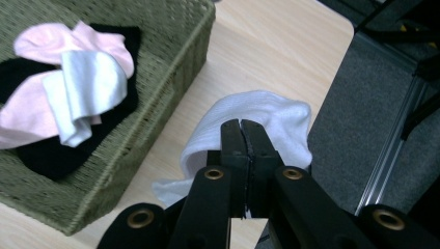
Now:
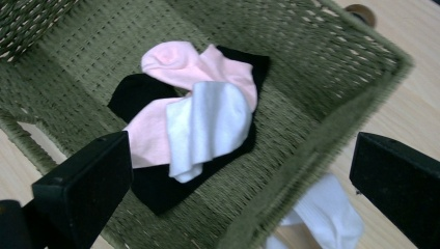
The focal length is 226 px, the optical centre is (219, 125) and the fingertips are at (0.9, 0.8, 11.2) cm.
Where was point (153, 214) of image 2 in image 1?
[50, 181]
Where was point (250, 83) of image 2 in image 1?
[124, 51]
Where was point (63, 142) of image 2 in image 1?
out of view
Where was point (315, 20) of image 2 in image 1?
out of view
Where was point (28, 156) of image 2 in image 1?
out of view
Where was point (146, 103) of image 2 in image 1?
[21, 81]
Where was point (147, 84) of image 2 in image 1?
[25, 67]
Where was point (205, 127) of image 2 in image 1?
[78, 88]
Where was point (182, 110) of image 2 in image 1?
[58, 81]
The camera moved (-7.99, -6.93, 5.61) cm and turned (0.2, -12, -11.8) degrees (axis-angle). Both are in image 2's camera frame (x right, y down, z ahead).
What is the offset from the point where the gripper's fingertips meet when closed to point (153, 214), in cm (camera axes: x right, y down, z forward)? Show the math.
In image 1: (50, 181)
Lens distortion: small
With the camera's turn undone = (50, 181) rotated by (-0.2, 12, 11.8) degrees = (108, 148)
Shift in y = 148 - 214 = -66 px
Pixels from centre = 148 - 125 = 23 px
Depth = (focal length * move down - pixels from centre * move ahead) / shift = (226 * (-6.93) - 23 * 5.61) / (-66) = (-1566.18 - 129.03) / (-66) = -1695.21 / (-66) = 25.7 cm
Right of the camera ≈ -7.6 cm
Down from the camera ≈ 10.3 cm
Offset = (right, down, depth) - fingertips = (-7.6, 10.3, 25.7) - (0.9, 0.8, 11.2) = (-8.5, 9.5, 14.5) cm
Between the fingers? no
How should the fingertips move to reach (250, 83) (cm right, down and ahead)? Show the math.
In image 1: (124, 51)
Lens distortion: small
With the camera's turn undone = (124, 51) rotated by (-0.2, 12, 11.8) degrees = (191, 44)
Shift in x = 191 - 250 = -59 px
Pixels from centre = 191 - 219 = -28 px
Depth = (focal length * move right - pixels from centre * move ahead) / shift = (226 * (-7.99) - (-28) * 5.61) / (-59) = (-1805.74 - (-157.08)) / (-59) = -1648.66 / (-59) = 27.9 cm
Right of the camera = (x - centre x) * depth / focal length = (250 - 219) * 27.9 / 226 = 3.8 cm
Down from the camera = (y - centre y) * depth / focal length = (83 - 125) * 27.9 / 226 = -5.2 cm
Offset = (right, down, depth) - fingertips = (3.8, -5.2, 27.9) - (0.9, 0.8, 11.2) = (2.9, -6.0, 16.7) cm
Between the fingers? no
